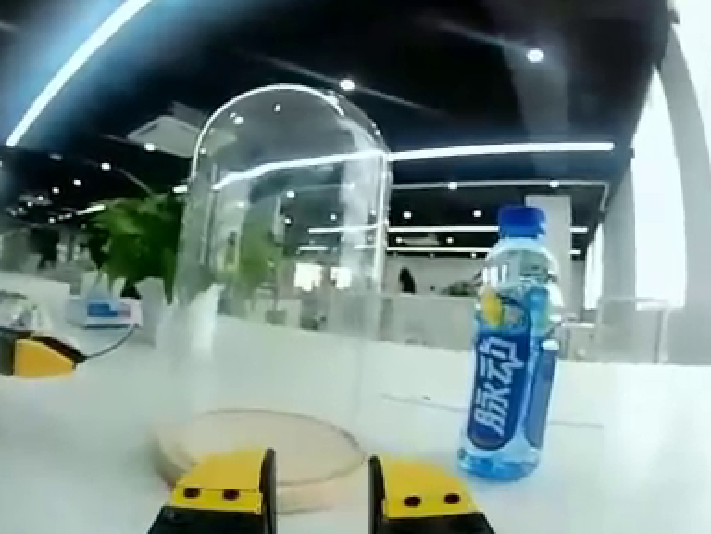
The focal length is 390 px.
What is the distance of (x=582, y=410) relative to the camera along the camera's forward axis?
44.7cm

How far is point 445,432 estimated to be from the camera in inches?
14.74

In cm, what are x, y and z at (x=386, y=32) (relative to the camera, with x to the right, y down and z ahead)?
(26.7, -180.8, 264.6)

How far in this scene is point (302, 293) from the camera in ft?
0.848

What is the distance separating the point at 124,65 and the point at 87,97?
2.550 feet

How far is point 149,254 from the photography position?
1.981 ft

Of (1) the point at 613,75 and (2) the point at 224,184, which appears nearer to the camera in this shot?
(2) the point at 224,184

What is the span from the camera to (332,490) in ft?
0.708

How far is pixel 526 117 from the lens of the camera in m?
3.470

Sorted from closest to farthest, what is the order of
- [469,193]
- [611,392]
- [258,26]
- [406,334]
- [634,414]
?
[634,414] < [611,392] < [406,334] < [258,26] < [469,193]

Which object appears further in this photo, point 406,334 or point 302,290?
point 406,334

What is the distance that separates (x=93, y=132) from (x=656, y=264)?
6174mm

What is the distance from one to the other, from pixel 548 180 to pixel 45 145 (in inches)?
265.69

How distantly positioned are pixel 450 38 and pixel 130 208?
9.493 feet

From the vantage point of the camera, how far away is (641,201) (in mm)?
3211

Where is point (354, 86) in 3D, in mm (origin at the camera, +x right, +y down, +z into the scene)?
(13, -1629, 3283)

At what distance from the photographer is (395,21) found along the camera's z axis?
2.521 meters
